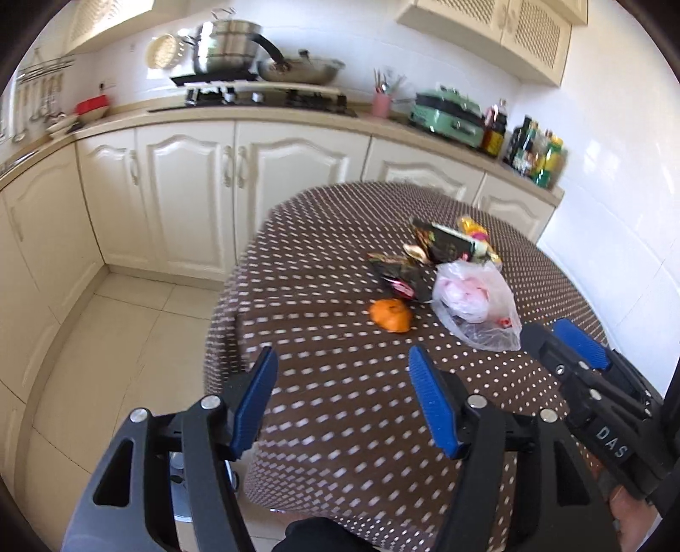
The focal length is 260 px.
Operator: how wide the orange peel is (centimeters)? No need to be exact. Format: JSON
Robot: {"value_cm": 4}
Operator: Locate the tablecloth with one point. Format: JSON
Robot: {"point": [340, 382]}
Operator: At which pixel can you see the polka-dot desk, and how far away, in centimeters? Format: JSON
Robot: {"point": [340, 408], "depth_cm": 15}
